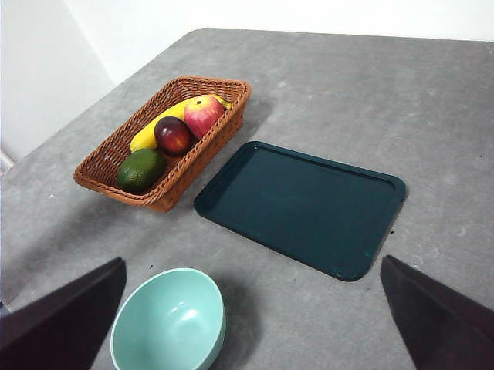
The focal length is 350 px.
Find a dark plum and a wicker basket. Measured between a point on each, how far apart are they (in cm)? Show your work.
Dark plum: at (173, 136), depth: about 57.1 cm
Wicker basket: at (100, 158), depth: about 59.2 cm
Difference across the image: about 13.2 cm
Depth difference = 59.2 - 57.1 = 2.1 cm
Straight-line distance = sqrt(difference across the image^2 + depth difference^2) = sqrt(13.2^2 + 2.1^2) = 13.4 cm
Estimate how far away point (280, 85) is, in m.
0.70
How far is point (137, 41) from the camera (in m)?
1.20
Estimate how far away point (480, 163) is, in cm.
45.7
